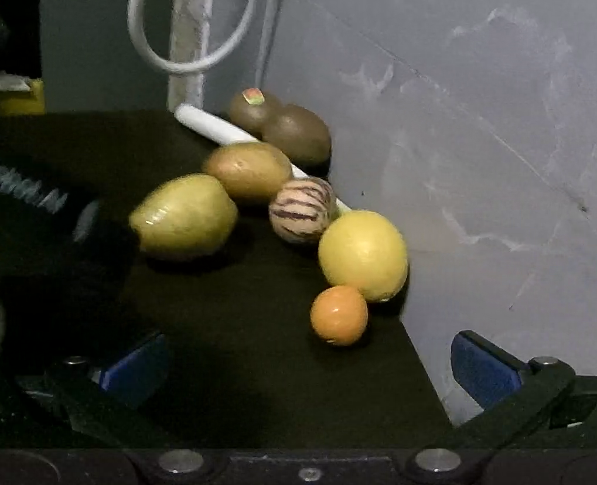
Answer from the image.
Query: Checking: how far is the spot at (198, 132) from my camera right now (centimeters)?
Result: 42.8cm.
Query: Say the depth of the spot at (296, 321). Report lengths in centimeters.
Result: Looks like 27.3cm.
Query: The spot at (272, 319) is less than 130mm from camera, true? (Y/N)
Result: N
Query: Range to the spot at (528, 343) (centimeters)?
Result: The spot at (528, 343) sits about 18.2cm away.
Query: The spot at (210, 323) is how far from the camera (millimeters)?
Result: Depth: 260mm.
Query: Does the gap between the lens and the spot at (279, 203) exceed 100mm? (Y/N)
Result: Y
